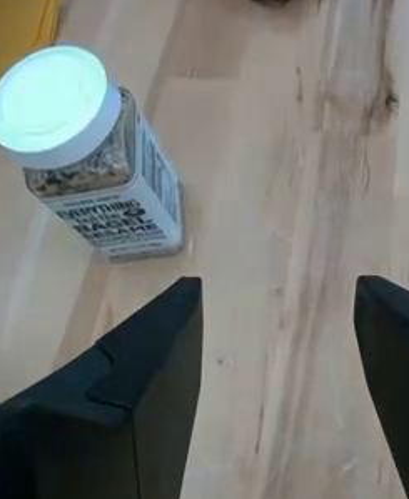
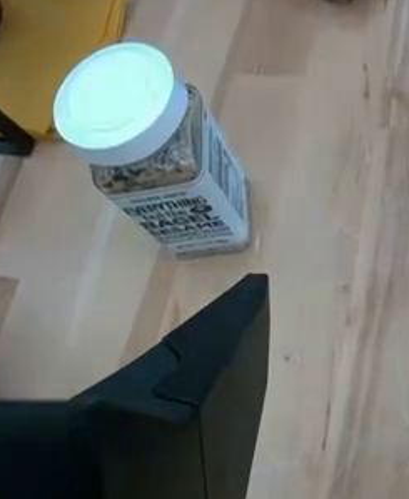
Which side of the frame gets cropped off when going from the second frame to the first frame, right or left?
left

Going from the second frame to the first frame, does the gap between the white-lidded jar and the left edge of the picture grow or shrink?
shrink

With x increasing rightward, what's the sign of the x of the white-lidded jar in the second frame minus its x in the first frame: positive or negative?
positive

